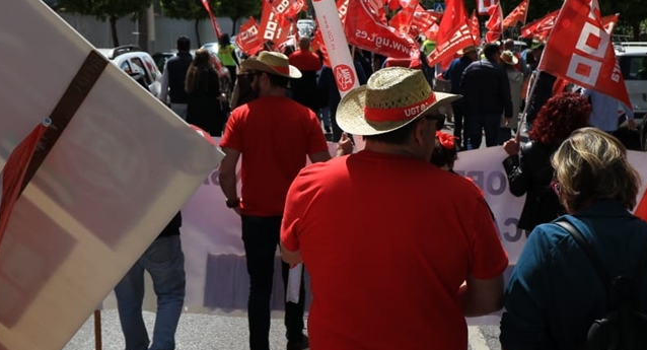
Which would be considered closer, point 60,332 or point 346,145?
point 60,332

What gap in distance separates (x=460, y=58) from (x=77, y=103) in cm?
1120

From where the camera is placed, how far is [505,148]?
512cm

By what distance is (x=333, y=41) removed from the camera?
18.0 ft

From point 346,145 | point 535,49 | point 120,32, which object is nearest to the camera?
point 346,145

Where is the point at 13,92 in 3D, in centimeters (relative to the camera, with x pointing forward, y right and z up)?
(196, -71, 19)

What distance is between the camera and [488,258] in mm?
2490

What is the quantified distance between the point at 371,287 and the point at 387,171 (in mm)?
344

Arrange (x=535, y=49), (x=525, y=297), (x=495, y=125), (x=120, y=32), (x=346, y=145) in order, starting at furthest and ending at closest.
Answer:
(x=120, y=32)
(x=535, y=49)
(x=495, y=125)
(x=346, y=145)
(x=525, y=297)

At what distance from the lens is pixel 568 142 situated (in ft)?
8.44

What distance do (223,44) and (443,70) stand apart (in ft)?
13.0

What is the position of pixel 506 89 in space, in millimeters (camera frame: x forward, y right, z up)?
(11211, 2408, 1122)

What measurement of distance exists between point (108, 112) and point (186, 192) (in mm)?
254

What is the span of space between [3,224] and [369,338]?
113 cm

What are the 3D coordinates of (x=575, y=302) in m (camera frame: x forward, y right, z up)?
(2.36, 0.69, -0.35)

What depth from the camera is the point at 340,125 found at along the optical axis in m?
2.93

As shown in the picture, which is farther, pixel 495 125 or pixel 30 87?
pixel 495 125

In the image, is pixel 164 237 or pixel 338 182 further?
pixel 164 237

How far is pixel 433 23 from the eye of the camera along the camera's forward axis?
1395cm

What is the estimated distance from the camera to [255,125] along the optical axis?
4.61 m

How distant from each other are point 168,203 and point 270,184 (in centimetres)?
262

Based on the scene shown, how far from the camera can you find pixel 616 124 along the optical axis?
8743 mm

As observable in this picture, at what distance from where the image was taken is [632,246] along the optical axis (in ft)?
7.75
